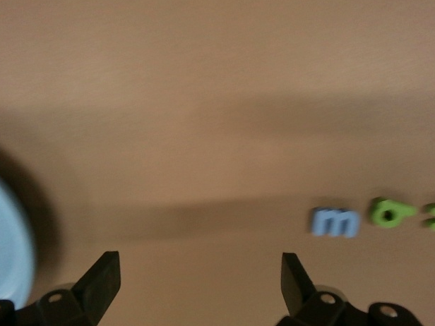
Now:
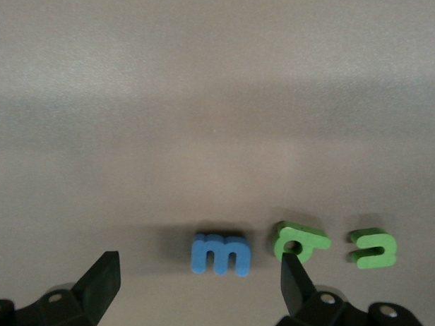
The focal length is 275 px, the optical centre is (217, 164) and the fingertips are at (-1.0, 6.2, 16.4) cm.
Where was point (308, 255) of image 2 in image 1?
[398, 221]
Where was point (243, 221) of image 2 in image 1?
[352, 197]
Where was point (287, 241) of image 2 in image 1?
[383, 211]
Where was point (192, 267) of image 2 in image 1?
[314, 230]
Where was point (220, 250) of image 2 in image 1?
[336, 218]
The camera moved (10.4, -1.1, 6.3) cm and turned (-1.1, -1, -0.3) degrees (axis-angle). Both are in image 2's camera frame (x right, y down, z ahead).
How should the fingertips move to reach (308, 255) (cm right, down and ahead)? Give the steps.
Match in image 1: (398, 221)
Lens distortion: small
Without the rotation = (398, 221) rotated by (1.1, 1, 0.3) degrees = (404, 217)
Disparity in x = 404 - 308 = 96 px
Pixels from centre = 404 - 217 = 187 px
Depth = (focal length * move right - pixels from centre * move ahead) / disparity = (275 * 10.4 - 187 * 6.3) / 96 = (2860 - 1178.1) / 96 = 1681.9 / 96 = 17.5 cm
Right of the camera = (x - centre x) * depth / focal length = (308 - 217) * 17.5 / 275 = 5.8 cm
Down from the camera = (y - centre y) * depth / focal length = (255 - 164) * 17.5 / 275 = 5.8 cm
From the fingertips = (right, down, depth) - fingertips = (5.8, 5.8, 17.5) - (-1.0, 6.2, 16.4) = (6.8, -0.4, 1.1) cm
Would the fingertips close on that exact spot? no
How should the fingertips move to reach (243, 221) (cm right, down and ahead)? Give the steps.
Match in image 1: (352, 197)
Lens distortion: small
Without the rotation = (352, 197) rotated by (1.1, 1, 0.3) degrees = (358, 193)
Disparity in x = 358 - 243 = 115 px
Pixels from centre = 358 - 217 = 141 px
Depth = (focal length * move right - pixels from centre * move ahead) / disparity = (275 * 10.4 - 141 * 6.3) / 115 = (2860 - 888.3) / 115 = 1971.7 / 115 = 17.1 cm
Right of the camera = (x - centre x) * depth / focal length = (243 - 217) * 17.1 / 275 = 1.6 cm
Down from the camera = (y - centre y) * depth / focal length = (221 - 164) * 17.1 / 275 = 3.5 cm
From the fingertips = (right, down, depth) - fingertips = (1.6, 3.5, 17.1) - (-1.0, 6.2, 16.4) = (2.6, -2.7, 0.7) cm
Would the fingertips close on that exact spot? no
